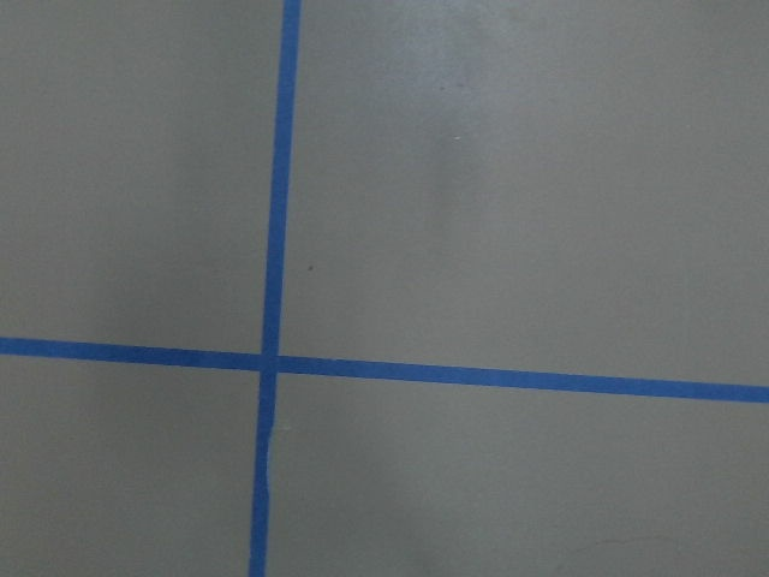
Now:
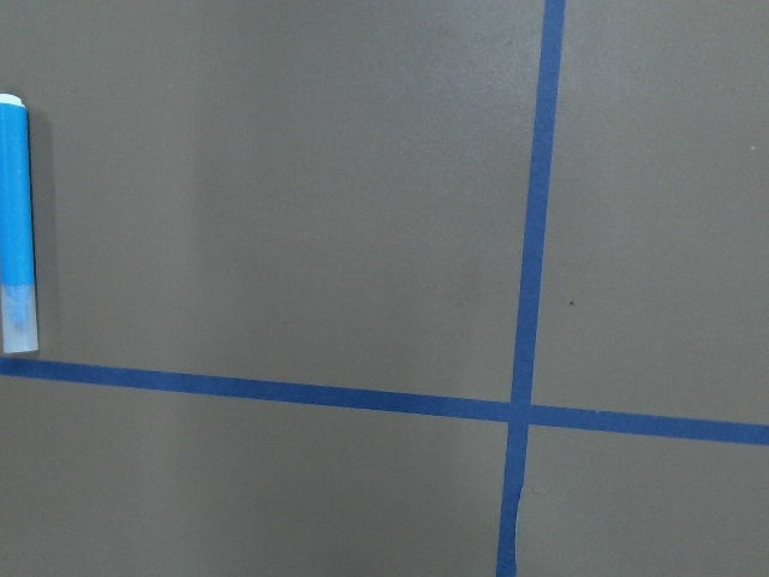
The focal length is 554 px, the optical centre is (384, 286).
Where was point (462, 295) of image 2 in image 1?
[217, 262]
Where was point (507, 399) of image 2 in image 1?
[257, 351]
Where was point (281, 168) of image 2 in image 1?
[54, 153]
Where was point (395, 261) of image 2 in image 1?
[158, 234]
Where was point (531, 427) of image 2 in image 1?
[279, 374]
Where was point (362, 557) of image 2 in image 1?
[135, 493]
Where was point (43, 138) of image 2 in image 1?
out of view
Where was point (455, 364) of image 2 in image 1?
[213, 323]
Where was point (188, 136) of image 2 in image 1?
out of view
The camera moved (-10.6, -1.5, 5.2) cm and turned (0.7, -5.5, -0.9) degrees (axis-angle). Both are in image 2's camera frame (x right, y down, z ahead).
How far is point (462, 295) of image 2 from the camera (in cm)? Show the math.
In image 1: (217, 262)
Lens distortion: small
Without the rotation = (217, 262) rotated by (-0.7, 5.5, 0.9) degrees = (274, 267)
Shift in x = 274 - 462 = -188 px
Pixels from centre = 274 - 384 = -110 px
Depth = (focal length * move right - pixels from centre * move ahead) / shift = (554 * (-10.6) - (-110) * 5.2) / (-188) = (-5872.4 - (-572)) / (-188) = -5300.4 / (-188) = 28.2 cm
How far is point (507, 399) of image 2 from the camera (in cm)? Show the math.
In image 1: (257, 351)
Lens distortion: small
Without the rotation = (257, 351) rotated by (-0.7, 5.5, 0.9) degrees = (311, 355)
Shift in x = 311 - 507 = -196 px
Pixels from centre = 311 - 384 = -73 px
Depth = (focal length * move right - pixels from centre * move ahead) / shift = (554 * (-10.6) - (-73) * 5.2) / (-196) = (-5872.4 - (-379.6)) / (-196) = -5492.8 / (-196) = 28.0 cm
